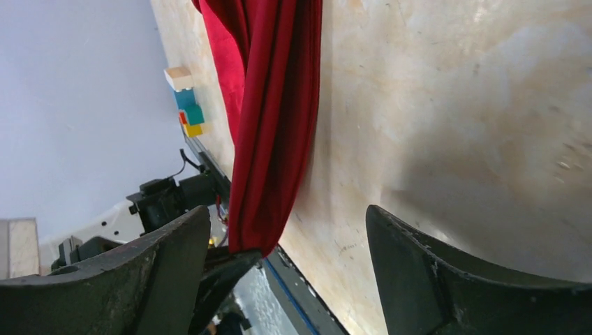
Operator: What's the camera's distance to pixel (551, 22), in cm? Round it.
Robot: 7 cm
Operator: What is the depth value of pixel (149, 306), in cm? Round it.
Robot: 8 cm
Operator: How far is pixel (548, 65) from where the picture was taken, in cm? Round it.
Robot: 8 cm
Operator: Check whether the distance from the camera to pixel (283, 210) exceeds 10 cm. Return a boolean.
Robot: true
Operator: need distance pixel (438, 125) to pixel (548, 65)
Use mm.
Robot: 38 mm
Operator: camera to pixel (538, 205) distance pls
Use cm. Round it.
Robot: 9 cm
